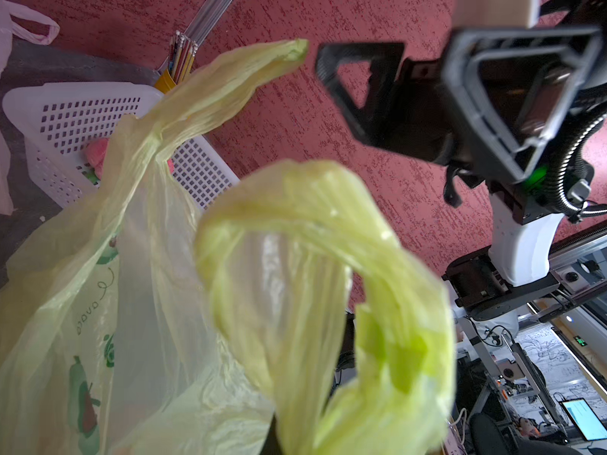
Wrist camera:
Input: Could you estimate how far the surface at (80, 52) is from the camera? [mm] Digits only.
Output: 514
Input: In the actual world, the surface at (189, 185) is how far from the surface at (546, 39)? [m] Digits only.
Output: 0.535
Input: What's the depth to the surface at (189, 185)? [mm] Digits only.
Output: 524
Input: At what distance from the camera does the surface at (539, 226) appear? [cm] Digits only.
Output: 26.0
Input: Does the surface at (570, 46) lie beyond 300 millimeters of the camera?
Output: no
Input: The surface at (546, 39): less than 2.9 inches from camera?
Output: no
